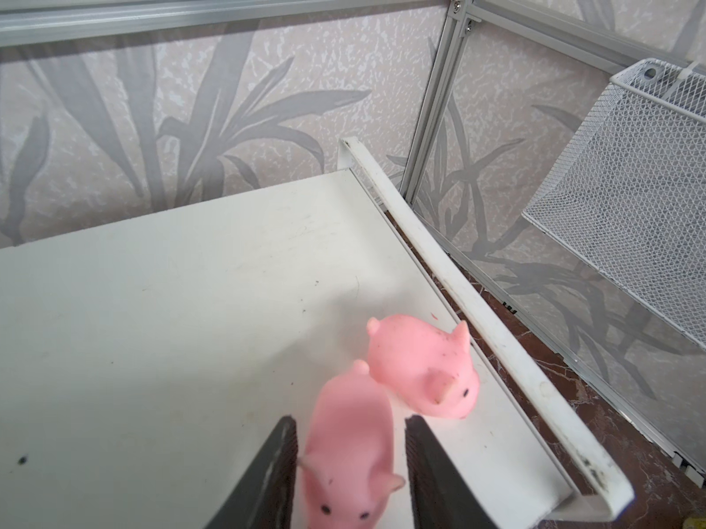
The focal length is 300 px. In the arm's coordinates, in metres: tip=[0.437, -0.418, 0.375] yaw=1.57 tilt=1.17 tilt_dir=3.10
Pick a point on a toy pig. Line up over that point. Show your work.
Toy pig: pixel (419, 359)
Spot straight below the gripper: (343, 451)
Gap right in the picture ~ 0.027 m
Gap up in the picture ~ 0.025 m
Picture right, in the arm's axes = (cos(yaw), sin(yaw)) = (cos(1.57), sin(1.57)) = (0.001, 1.000)
Picture up, in the arm's axes = (-sin(yaw), cos(yaw)) = (-1.000, 0.001)
Move = gap right * picture right + gap up * picture up = 0.027 * (0.001, 1.000) + 0.025 * (-1.000, 0.001) = (-0.025, 0.027) m
Goal = tip + move = (0.437, -0.418) + (-0.025, 0.027) = (0.412, -0.391) m
Length of the move = sqrt((-0.025)**2 + 0.027**2) = 0.037 m
Lined up before moving (within 0.02 m)? 0.037 >= 0.02, so no
